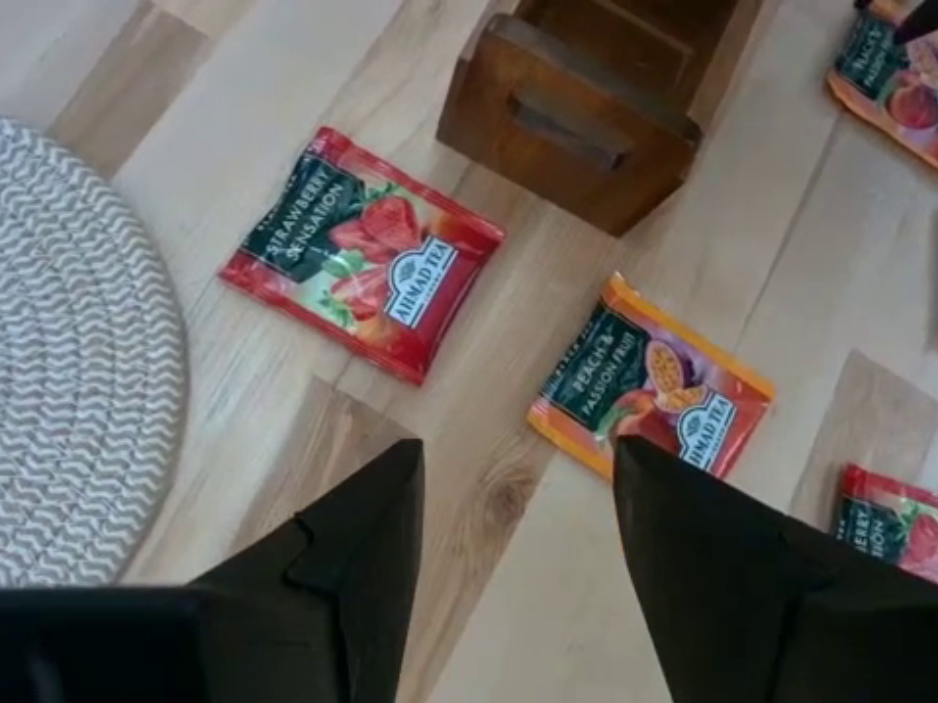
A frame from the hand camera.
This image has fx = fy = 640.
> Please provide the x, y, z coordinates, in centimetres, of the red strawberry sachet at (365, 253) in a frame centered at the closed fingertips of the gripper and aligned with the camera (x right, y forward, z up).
-4.4, 10.5, 5.5
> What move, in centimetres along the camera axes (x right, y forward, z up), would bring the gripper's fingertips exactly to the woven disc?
-14.6, 7.9, 2.7
